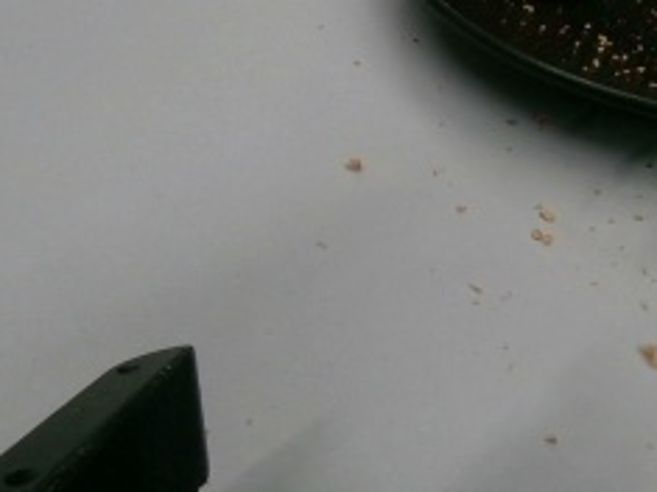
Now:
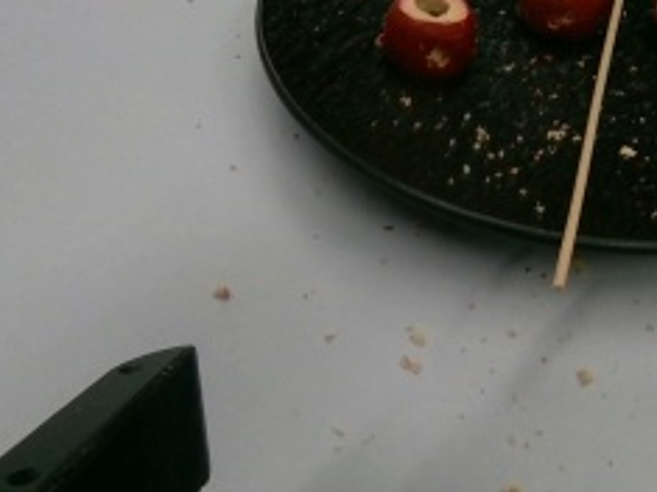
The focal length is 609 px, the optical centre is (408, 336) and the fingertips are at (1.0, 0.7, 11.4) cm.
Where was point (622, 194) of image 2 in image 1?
out of view
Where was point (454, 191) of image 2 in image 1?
[589, 74]
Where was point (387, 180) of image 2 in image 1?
[526, 59]
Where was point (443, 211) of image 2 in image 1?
[582, 87]
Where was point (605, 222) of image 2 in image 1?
out of view
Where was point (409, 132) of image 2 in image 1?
[536, 32]
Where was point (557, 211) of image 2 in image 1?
out of view
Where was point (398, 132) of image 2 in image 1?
[526, 30]
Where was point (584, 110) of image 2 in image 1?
out of view
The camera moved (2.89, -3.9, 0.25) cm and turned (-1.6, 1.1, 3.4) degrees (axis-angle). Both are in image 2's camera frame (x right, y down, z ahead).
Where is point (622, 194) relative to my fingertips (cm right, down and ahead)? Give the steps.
In image 1: out of view, so can't triangulate
Depth ~ 16.6 cm
Right of the camera = (x - centre x) * depth / focal length = (622 - 408) * 16.6 / 609 = 5.8 cm
Down from the camera = (y - centre y) * depth / focal length = (194 - 336) * 16.6 / 609 = -3.9 cm
Offset = (right, down, depth) - fingertips = (5.8, -3.9, 16.6) - (1.0, 0.7, 11.4) = (4.8, -4.6, 5.2) cm
Between the fingers? no
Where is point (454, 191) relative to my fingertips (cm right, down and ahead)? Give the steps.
In image 1: (589, 74)
Lens distortion: small
Corrected for the turn = (589, 74) rotated by (1.6, -1.1, -3.4) degrees = (562, 45)
Parallax in y = 45 - 191 = -146 px
Pixels from centre = 45 - 336 = -291 px
Depth = (focal length * move down - pixels from centre * move ahead) / parallax = (609 * (-3.9) - (-291) * 0.25) / (-146) = (-2375.1 - (-72.75)) / (-146) = -2302.35 / (-146) = 15.8 cm
Right of the camera = (x - centre x) * depth / focal length = (454 - 408) * 15.8 / 609 = 1.2 cm
Down from the camera = (y - centre y) * depth / focal length = (191 - 336) * 15.8 / 609 = -3.8 cm
Offset = (right, down, depth) - fingertips = (1.2, -3.8, 15.8) - (1.0, 0.7, 11.4) = (0.2, -4.5, 4.4) cm
Between the fingers? no
